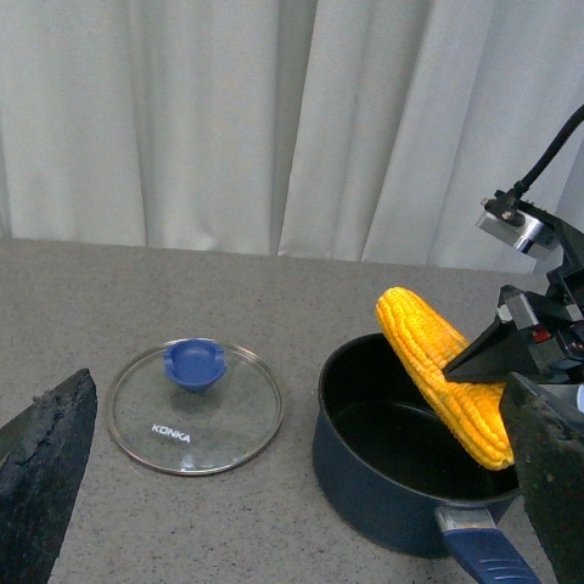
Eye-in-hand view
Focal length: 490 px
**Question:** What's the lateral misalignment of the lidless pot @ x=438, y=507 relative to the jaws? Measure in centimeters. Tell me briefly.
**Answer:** 11.1cm right to line up with the lidless pot @ x=438, y=507.

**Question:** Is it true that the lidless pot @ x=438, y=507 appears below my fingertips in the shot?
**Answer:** Yes.

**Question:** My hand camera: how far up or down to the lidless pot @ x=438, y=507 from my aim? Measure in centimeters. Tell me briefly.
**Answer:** Approximately 20.4cm down.

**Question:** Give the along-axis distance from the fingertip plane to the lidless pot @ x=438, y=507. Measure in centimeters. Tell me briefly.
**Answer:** 12.3cm more.

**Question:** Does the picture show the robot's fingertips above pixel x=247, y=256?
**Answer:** No.

